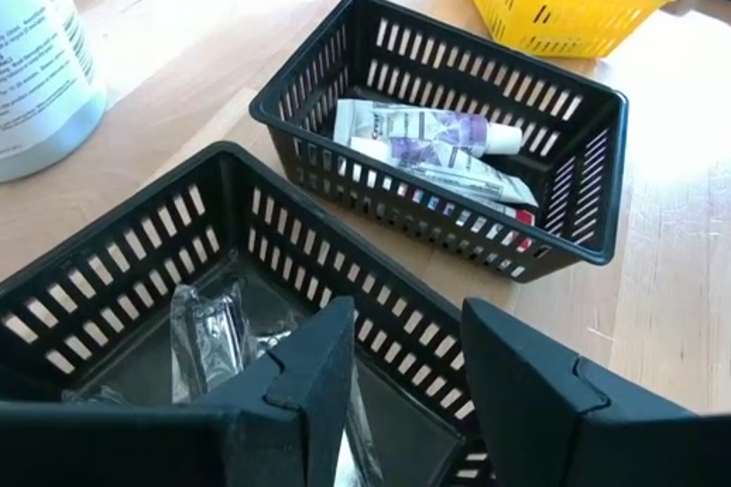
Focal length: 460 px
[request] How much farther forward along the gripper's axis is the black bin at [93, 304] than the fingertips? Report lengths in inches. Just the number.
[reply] 1.6
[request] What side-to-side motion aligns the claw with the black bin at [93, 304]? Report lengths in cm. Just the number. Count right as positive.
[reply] -10.3
